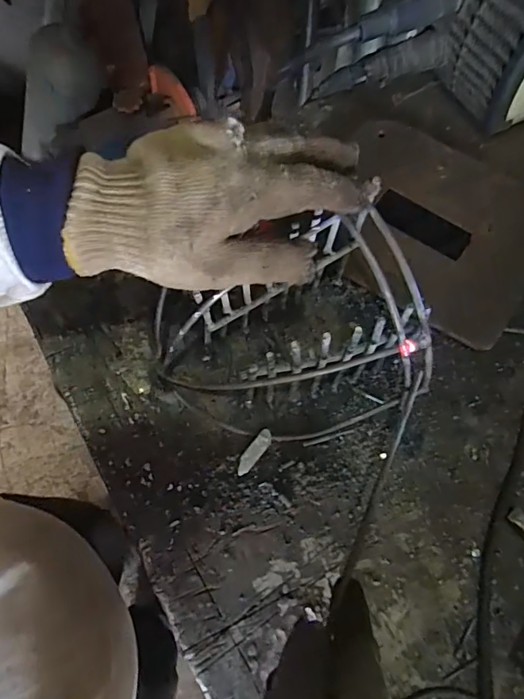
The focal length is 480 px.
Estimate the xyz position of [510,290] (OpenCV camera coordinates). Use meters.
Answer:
(0.226, -0.054, 0.441)

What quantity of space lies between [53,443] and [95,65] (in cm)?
94.6

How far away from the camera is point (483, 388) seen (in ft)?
1.378

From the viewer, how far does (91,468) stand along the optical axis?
4.054ft

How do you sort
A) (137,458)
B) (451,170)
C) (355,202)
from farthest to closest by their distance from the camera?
1. (451,170)
2. (137,458)
3. (355,202)

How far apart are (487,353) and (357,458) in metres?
0.153

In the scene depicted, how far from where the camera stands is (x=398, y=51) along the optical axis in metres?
0.486

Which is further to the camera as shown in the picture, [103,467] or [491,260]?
[491,260]

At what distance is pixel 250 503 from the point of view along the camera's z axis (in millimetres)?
375

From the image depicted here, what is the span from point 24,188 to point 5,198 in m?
0.011

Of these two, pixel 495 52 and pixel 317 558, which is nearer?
pixel 317 558

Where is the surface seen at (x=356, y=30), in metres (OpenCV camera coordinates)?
(0.086, -0.290, 0.441)

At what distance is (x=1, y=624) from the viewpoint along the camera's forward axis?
0.234 meters

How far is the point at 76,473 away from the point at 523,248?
1.139m

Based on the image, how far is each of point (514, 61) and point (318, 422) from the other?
365mm

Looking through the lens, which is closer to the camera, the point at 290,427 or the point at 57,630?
the point at 57,630

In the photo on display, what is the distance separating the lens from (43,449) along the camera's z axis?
1.264 meters

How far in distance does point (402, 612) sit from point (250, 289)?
10.28 inches

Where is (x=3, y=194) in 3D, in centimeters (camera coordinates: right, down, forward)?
(-13.1, -7.9, 24.6)

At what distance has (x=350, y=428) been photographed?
1.307ft

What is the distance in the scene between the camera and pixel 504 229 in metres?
0.465

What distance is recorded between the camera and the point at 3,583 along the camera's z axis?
24.3cm

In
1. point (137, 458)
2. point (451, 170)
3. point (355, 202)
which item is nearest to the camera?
point (355, 202)
